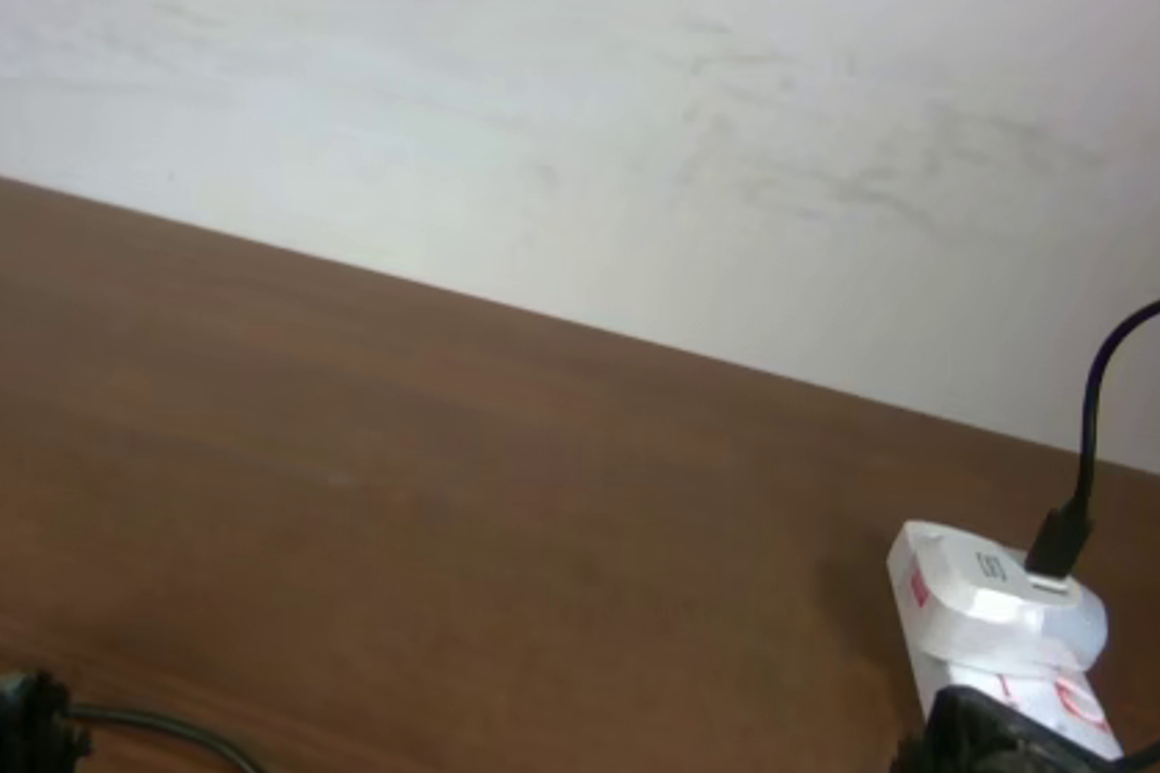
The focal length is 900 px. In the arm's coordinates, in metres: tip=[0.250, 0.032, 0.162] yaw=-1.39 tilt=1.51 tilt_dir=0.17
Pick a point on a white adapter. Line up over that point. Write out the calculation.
White adapter: pixel (998, 619)
Where the gripper would land: below the image
Gap right in the image: about 0.212 m
Gap up in the image: about 0.188 m
Image right, in the arm's axes = (cos(yaw), sin(yaw)) = (cos(-1.39), sin(-1.39)) = (0.180, -0.984)
Image up, in the arm's axes = (-sin(yaw), cos(yaw)) = (0.984, 0.180)
Move = gap right * image right + gap up * image up = 0.212 * (0.180, -0.984) + 0.188 * (0.984, 0.180) = (0.223, -0.175) m
Goal = tip + move = (0.250, 0.032) + (0.223, -0.175) = (0.473, -0.143) m
Distance to move = sqrt(0.223^2 + (-0.175)^2) = 0.283 m
Already lined up (within 0.02 m)? 0.283 >= 0.02, so no
